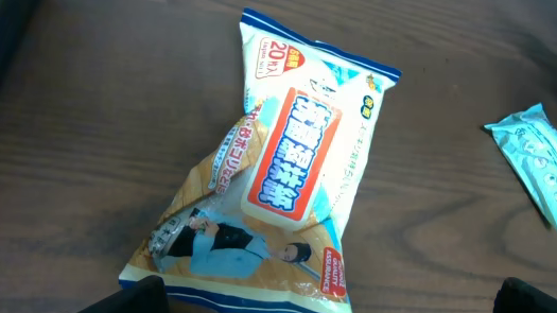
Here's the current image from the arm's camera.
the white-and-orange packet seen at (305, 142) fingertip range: 149 mm.
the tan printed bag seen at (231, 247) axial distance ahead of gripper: 93 mm.
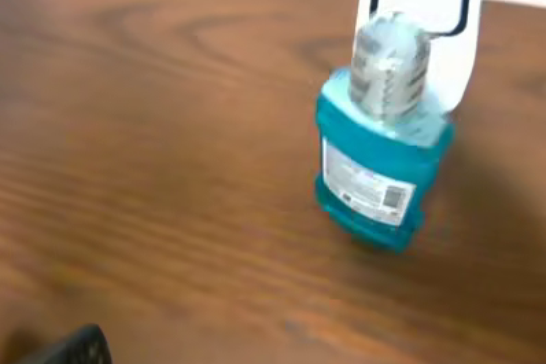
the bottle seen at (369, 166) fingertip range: 136 mm.
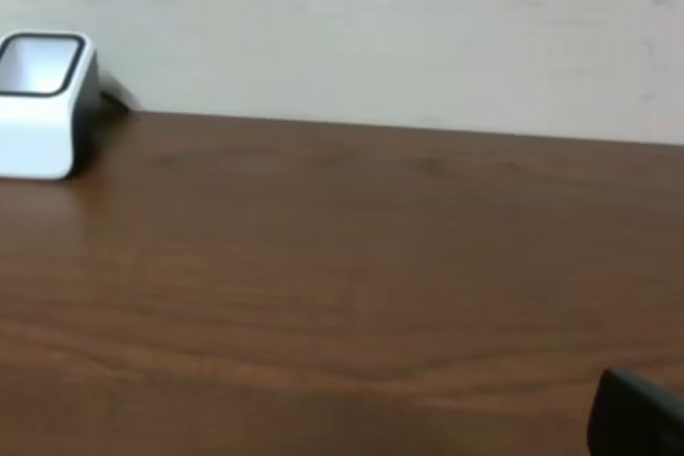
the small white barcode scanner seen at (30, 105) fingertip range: 432 mm.
